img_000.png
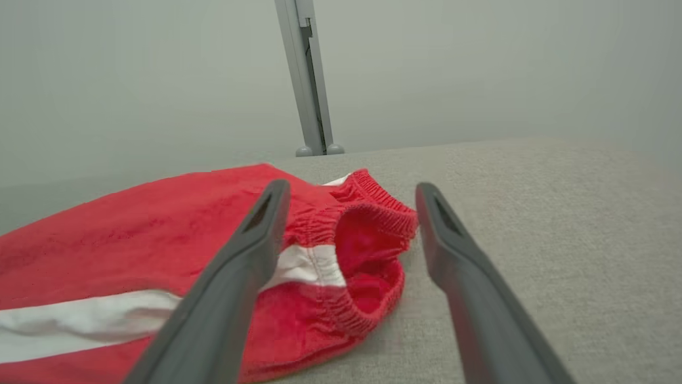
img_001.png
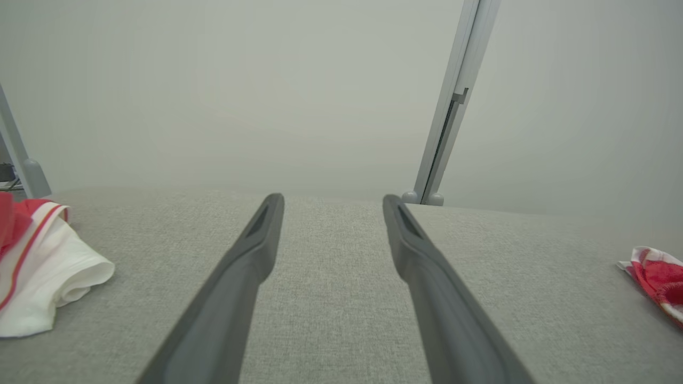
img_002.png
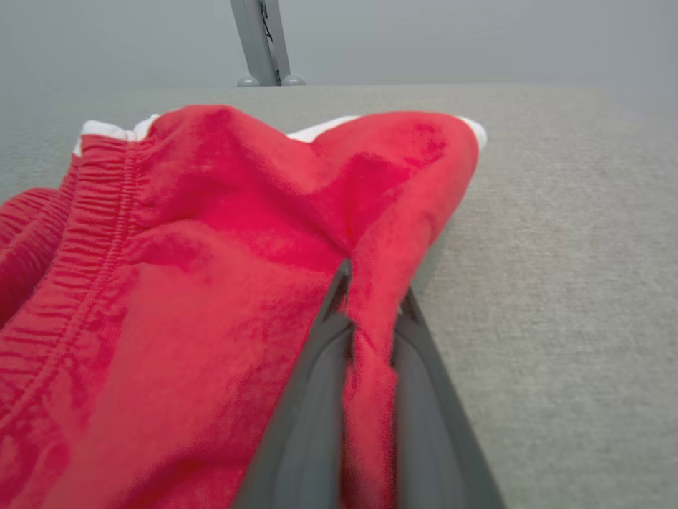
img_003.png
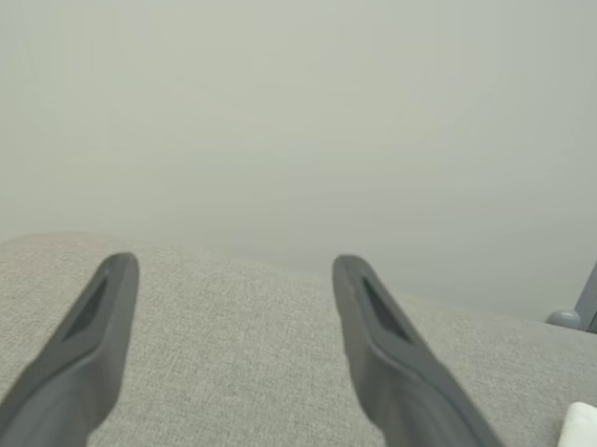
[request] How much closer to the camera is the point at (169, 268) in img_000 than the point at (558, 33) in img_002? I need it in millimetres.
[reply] 221
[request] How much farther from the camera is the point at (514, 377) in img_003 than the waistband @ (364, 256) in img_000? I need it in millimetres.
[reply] 130
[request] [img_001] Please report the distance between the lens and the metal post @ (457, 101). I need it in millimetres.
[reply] 572
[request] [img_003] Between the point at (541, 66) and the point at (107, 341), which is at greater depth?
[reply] point at (541, 66)
